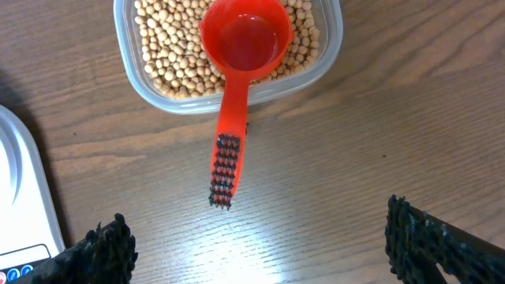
In this image, how far are the gripper's fingertips from the scoop at pixel (246, 31)? Reply in plain English. Answer: The gap from the gripper tips to the scoop at pixel (246, 31) is around 16.5 cm.
In the left-right direction, how far is the bowl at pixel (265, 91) from the fingers? Reply in plain English. Answer: Laterally, the bowl lies away from the gripper tips by 1.1 cm to the right.
To point my fingers straight at the bowl, up or down in my image? Reply in plain English. Answer: To be aimed dead at the bowl, I should move in my camera view up.
